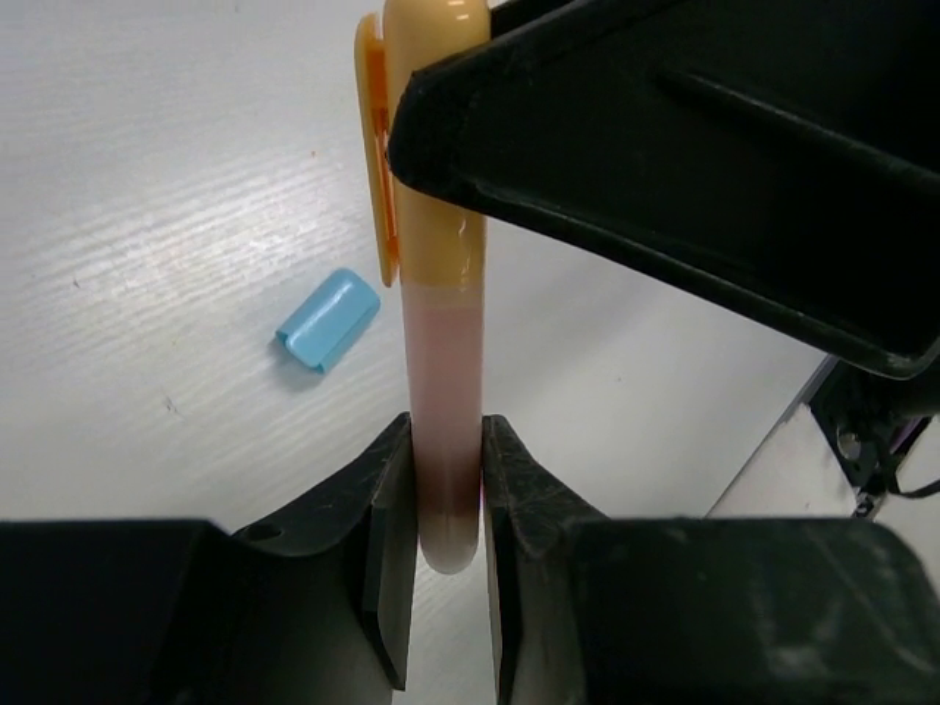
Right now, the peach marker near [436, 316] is 5.9 centimeters from the gripper tips.
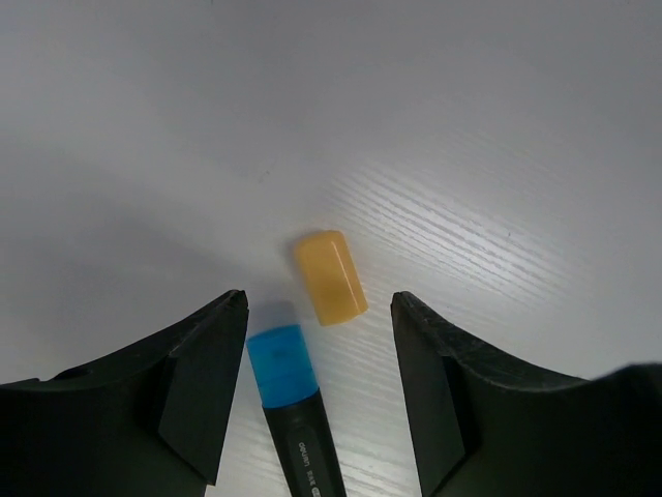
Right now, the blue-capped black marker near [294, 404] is 5.9 centimeters from the gripper tips.
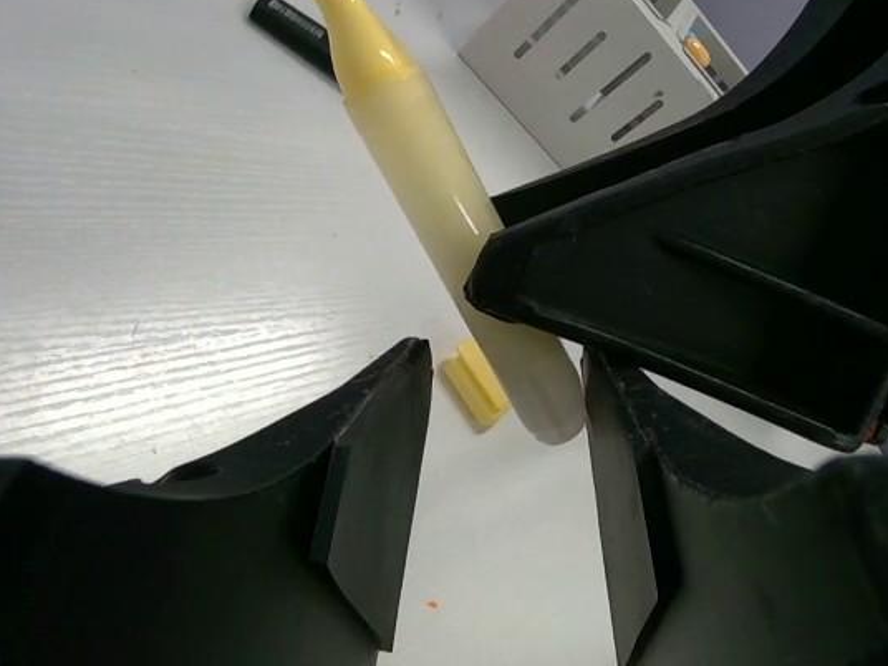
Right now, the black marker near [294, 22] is 30.0 centimeters from the gripper tips.
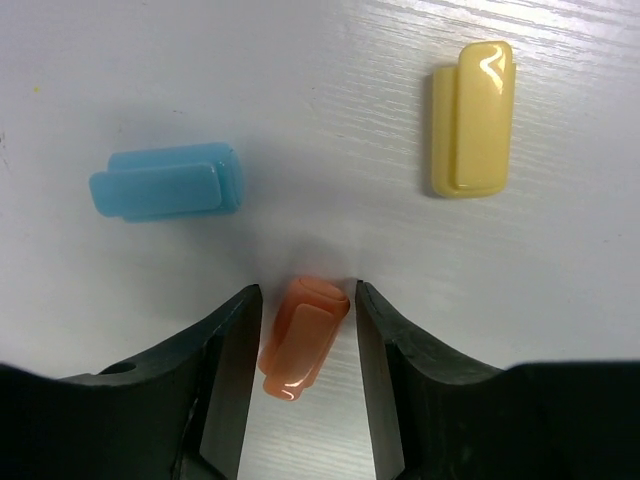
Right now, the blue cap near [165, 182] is 6.4 centimeters from the gripper tips.
